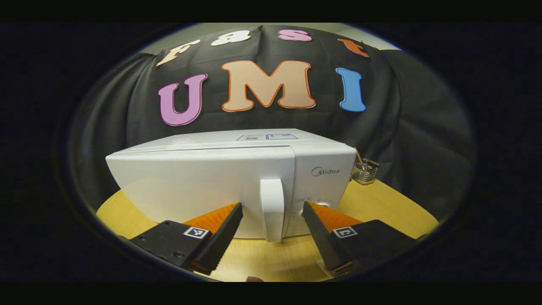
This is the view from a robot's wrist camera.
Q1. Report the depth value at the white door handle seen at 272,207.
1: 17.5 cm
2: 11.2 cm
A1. 2

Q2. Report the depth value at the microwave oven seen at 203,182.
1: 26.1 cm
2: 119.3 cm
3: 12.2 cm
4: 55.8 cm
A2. 3

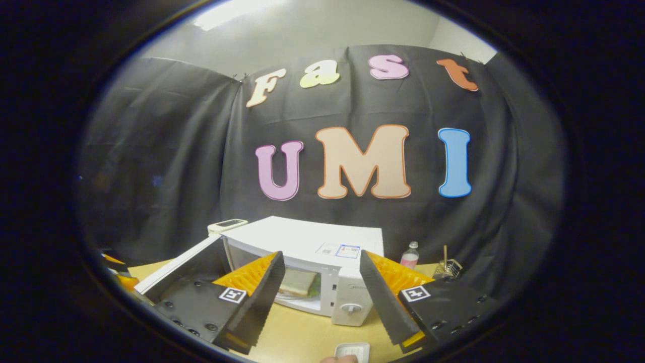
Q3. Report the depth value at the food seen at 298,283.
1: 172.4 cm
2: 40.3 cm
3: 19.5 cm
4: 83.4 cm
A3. 2

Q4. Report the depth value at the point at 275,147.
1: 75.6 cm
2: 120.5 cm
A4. 1

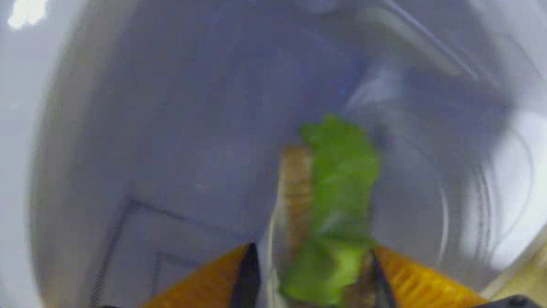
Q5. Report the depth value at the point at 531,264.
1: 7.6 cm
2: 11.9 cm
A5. 2

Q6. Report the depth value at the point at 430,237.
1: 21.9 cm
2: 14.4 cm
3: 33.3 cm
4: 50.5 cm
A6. 2

